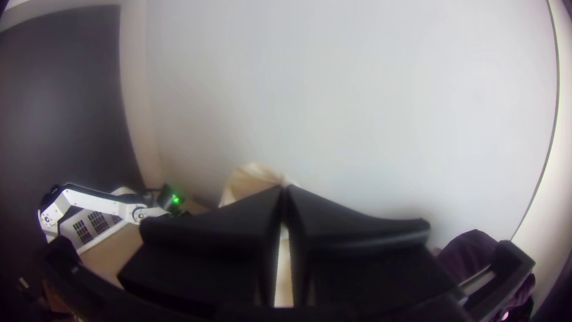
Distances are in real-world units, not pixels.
How much is the distance from the point at 271,24 to the point at 432,209?
751 mm
How far into the scene is the point at 201,181, counting from the camera?
918 mm
In the actual world, the point at 141,141 is how far from the point at 450,189?
1660 mm
What's the distance to the point at 271,24 from the camera position?
536 mm
Which object lies further away from the lens, the point at 273,104 or the point at 412,150?
the point at 273,104
Please report the distance between the lens and the point at 141,141.
1163 mm
Is the point at 432,209 out past 300 mm from the camera? (Y/N)
Y
